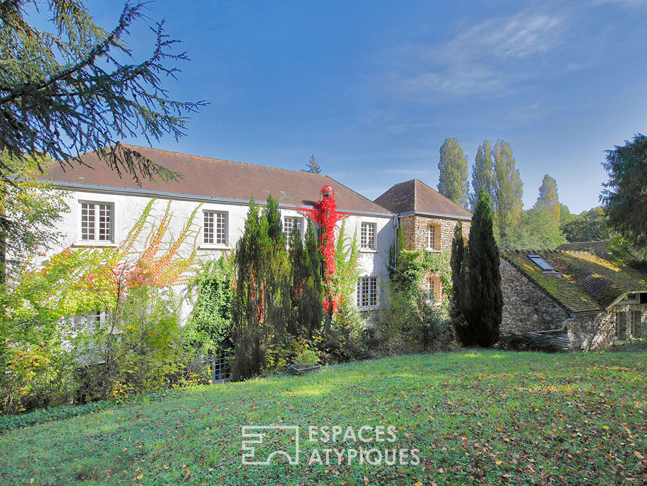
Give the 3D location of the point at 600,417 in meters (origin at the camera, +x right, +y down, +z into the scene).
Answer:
(4.00, 2.51, 4.78)

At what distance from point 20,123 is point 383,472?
16.8 feet

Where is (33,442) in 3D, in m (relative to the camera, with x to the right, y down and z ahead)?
(-4.57, 3.14, 5.45)

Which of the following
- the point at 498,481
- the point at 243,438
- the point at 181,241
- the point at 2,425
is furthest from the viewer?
the point at 181,241

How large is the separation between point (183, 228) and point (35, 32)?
29.8ft

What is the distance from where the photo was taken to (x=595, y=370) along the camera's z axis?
8085 millimetres

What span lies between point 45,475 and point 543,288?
16979 millimetres

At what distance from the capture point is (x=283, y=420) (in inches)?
211

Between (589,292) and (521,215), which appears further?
(521,215)

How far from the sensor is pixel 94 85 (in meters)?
3.33

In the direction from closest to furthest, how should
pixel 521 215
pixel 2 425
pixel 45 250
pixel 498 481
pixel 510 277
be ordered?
pixel 498 481
pixel 2 425
pixel 45 250
pixel 510 277
pixel 521 215

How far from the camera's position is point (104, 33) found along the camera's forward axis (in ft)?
17.5

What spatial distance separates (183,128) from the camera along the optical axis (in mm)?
4388

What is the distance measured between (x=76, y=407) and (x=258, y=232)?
642cm

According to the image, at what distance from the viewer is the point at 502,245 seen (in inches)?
1397

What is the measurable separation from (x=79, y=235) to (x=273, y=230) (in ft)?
21.8

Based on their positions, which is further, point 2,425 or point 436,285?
point 436,285

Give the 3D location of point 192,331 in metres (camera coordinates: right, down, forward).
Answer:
(-4.90, 3.33, 12.82)

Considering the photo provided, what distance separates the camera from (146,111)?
4012 millimetres

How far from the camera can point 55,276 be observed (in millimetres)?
8432

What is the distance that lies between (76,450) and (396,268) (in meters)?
16.0

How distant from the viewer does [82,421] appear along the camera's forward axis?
650 centimetres
